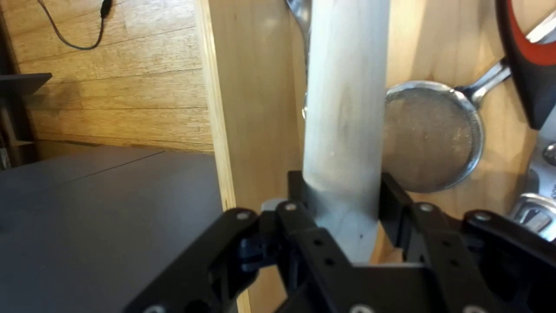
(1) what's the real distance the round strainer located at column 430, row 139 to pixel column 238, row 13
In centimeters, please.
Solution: They're about 14.5 cm apart.
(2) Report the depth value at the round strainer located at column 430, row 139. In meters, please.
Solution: Looks like 0.207 m.
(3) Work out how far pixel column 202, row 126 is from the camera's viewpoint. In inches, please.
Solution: Somewhere near 48.8 in.
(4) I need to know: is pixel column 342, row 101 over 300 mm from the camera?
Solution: No.
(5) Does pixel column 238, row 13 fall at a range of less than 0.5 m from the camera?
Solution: Yes.
